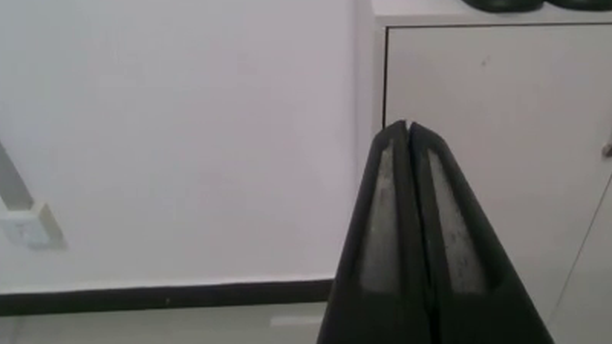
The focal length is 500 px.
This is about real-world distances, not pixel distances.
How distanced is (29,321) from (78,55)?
475 mm

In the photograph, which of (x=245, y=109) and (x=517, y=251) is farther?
(x=245, y=109)

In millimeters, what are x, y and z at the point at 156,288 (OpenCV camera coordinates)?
(-219, 173, 782)

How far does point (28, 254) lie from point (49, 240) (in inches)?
2.53

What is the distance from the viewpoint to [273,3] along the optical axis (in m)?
0.507

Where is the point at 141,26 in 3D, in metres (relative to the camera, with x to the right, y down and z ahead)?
(-0.164, -0.147, 0.525)

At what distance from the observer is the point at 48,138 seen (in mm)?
615

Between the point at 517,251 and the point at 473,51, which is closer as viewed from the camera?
the point at 473,51

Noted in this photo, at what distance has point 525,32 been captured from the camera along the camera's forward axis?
296 millimetres

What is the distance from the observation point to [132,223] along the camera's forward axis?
703 millimetres

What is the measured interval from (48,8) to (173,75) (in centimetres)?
12.9

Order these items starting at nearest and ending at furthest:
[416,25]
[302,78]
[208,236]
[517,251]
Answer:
[416,25]
[517,251]
[302,78]
[208,236]

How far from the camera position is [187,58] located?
1.795 ft

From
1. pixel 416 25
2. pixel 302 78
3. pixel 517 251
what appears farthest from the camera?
pixel 302 78

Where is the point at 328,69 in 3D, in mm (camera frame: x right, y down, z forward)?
(25, -113, 549)

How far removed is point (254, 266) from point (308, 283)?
0.286 ft

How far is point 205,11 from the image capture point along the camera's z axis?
0.514 metres

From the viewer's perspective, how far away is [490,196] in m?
0.387

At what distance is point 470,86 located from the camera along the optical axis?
1.049 feet

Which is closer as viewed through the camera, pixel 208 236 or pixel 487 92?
pixel 487 92

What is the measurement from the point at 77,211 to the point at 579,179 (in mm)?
600

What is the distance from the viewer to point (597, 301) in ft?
1.607

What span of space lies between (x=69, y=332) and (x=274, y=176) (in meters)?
0.419
